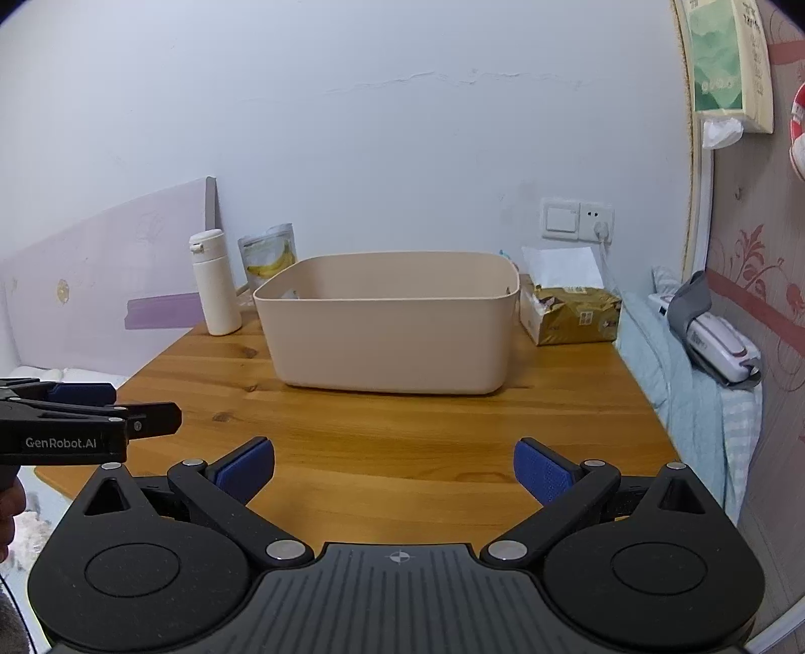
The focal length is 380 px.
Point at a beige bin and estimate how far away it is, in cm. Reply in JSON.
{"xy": [373, 321], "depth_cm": 36.6}
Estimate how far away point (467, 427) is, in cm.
36.8
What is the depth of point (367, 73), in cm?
65.9
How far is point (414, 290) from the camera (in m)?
0.555
